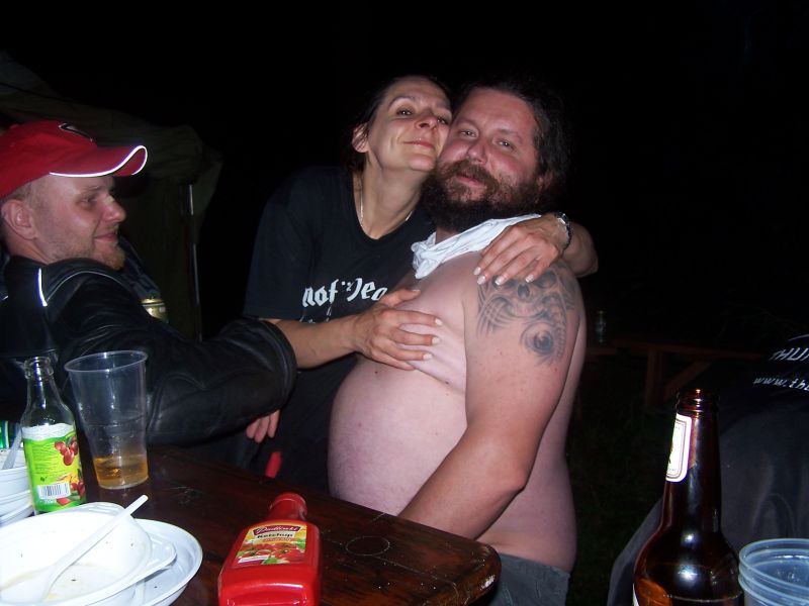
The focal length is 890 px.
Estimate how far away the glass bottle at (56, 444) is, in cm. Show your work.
Opposite edges: (35, 356), (61, 509)
Actual size ≈ 17.6 cm
Apparent size = √((61 − 35)² + (509 − 356)²) = 155 px
Depth = focal length × actual size ÷ apparent size = 890 × 17.6 ÷ 155 = 101.1 cm
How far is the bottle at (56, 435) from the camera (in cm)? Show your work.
Opposite edges: (36, 356), (61, 509)
Actual size ≈ 17.6 cm
Apparent size = √((61 − 36)² + (509 − 356)²) = 155 px
Depth = focal length × actual size ÷ apparent size = 890 × 17.6 ÷ 155 = 101.1 cm
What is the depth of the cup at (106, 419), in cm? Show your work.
Opposite edges: (105, 352), (108, 490)
Actual size ≈ 16.8 cm
Apparent size = √((108 − 105)² + (490 − 352)²) = 138 px
Depth = focal length × actual size ÷ apparent size = 890 × 16.8 ÷ 138 = 108.3 cm
